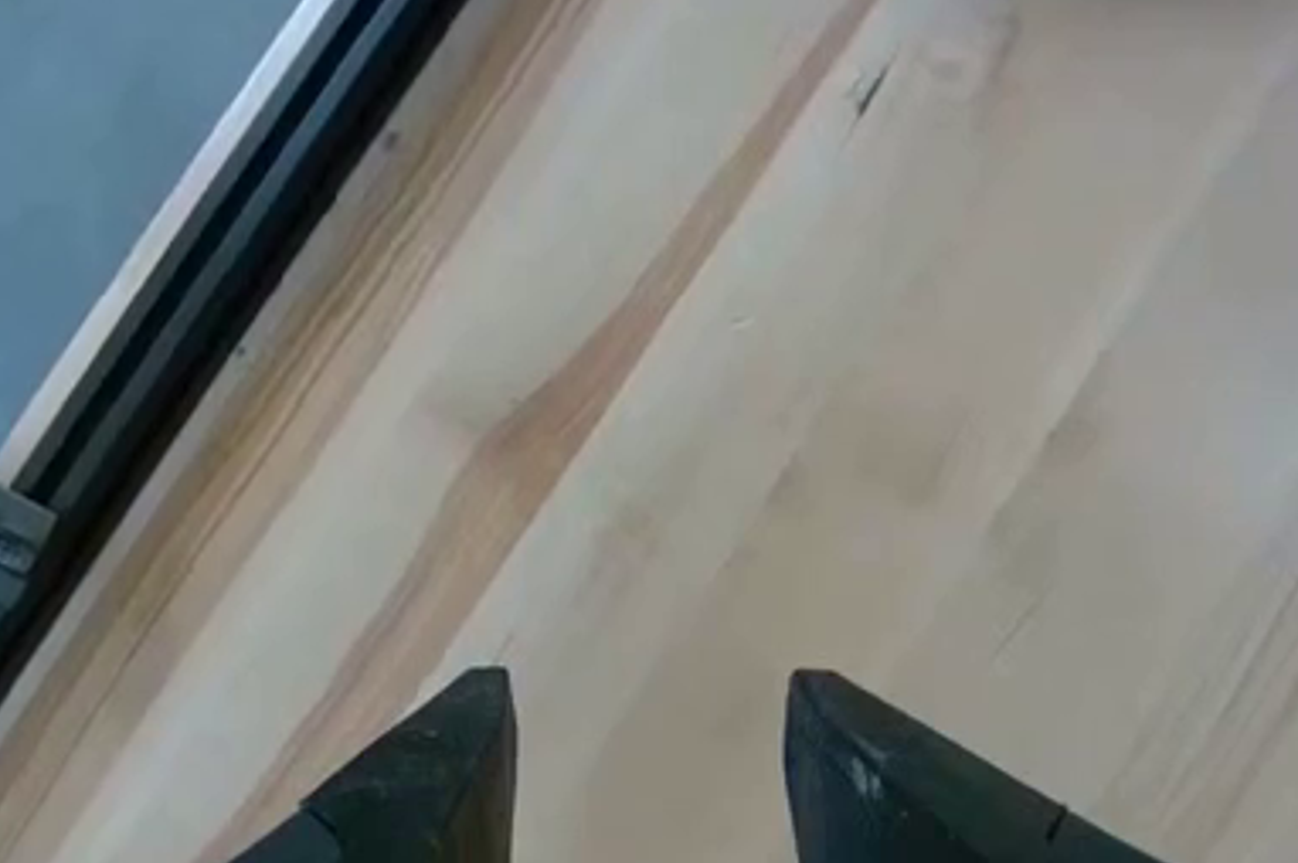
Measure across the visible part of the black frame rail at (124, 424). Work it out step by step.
Physical size ≈ 2.6 cm
Opposite edges: (73, 391), (164, 451)
Apparent size = sqrt((164 - 73)^2 + (451 - 391)^2) = 109 px
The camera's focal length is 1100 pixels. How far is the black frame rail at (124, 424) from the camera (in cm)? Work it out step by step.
Depth = focal length * physical size / apparent size = 1100 * 2.6 / 109 = 26.2 cm
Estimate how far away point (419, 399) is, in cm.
27.6
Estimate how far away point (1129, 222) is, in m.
0.243
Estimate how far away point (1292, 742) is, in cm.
21.7
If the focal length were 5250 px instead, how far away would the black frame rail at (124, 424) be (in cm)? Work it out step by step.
Depth = focal length * physical size / apparent size = 5250 * 2.6 / 109 = 125.2 cm
